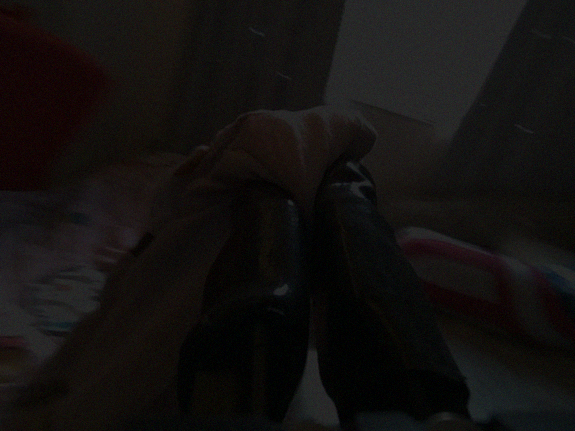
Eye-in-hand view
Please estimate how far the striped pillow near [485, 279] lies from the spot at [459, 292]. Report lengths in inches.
2.9
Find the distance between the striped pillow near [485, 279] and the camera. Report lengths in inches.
36.9
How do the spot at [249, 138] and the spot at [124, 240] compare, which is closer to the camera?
spot at [249, 138]
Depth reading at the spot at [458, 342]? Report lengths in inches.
34.8
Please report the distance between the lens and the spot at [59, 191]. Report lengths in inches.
36.1
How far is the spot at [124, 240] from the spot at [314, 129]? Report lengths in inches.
33.9
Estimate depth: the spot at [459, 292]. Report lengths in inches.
37.4
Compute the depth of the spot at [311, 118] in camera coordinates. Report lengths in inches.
3.6
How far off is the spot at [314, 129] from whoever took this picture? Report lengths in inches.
3.5
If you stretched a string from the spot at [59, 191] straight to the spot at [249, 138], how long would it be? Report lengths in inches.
39.7
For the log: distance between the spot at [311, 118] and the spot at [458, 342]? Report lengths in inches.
38.0
